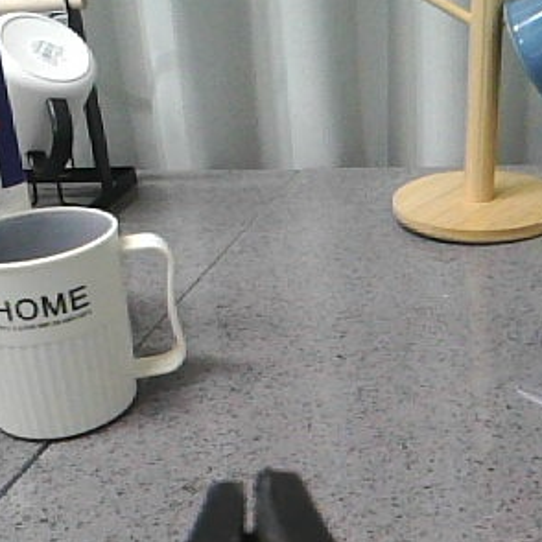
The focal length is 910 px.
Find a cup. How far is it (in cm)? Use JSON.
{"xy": [39, 273], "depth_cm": 41.1}
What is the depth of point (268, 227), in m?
0.706
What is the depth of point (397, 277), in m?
0.593
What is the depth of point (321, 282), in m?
0.596
